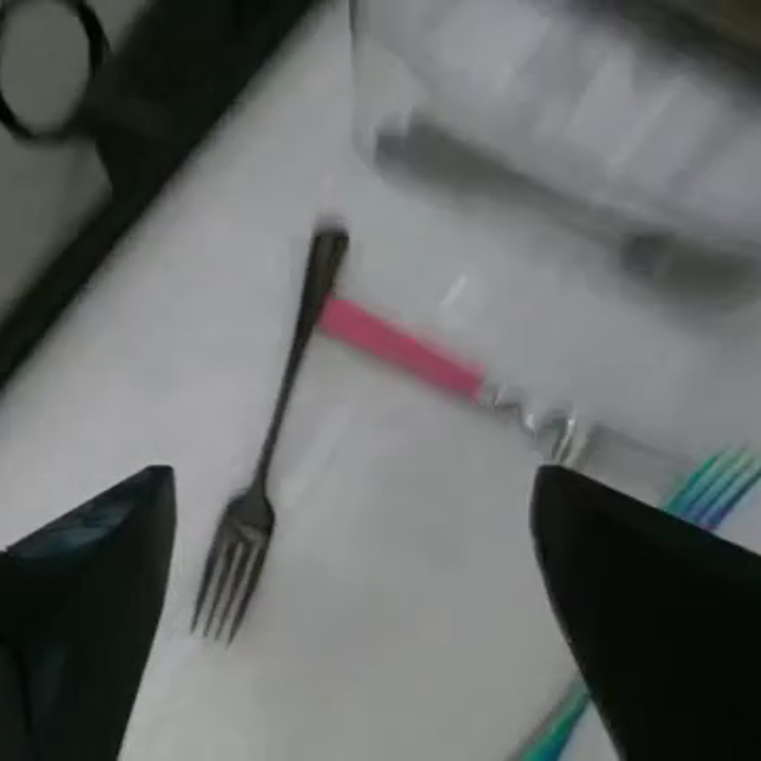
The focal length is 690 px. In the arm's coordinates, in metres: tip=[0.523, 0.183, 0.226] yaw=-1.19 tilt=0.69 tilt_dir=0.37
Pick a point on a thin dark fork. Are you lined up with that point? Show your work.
Thin dark fork: pixel (235, 559)
Spot straight below the gripper: (304, 588)
Error right in the picture ≈ -0.032 m
Error up in the picture ≈ 0.013 m
Picture right, in the arm's axes = (cos(yaw), sin(yaw)) = (cos(-1.19), sin(-1.19)) = (0.372, -0.928)
Picture up, in the arm's axes = (-sin(yaw), cos(yaw)) = (0.928, 0.372)
Move = error right × picture right + error up × picture up = -0.032 × (0.372, -0.928) + 0.013 × (0.928, 0.372) = (0.000, 0.035) m
Target = tip + move = (0.523, 0.183) + (0.000, 0.035) = (0.523, 0.218) m
Distance to move = √(0.000² + 0.035²) = 0.035 m
Lined up (within 0.02 m)? 0.035 ≥ 0.02, so no
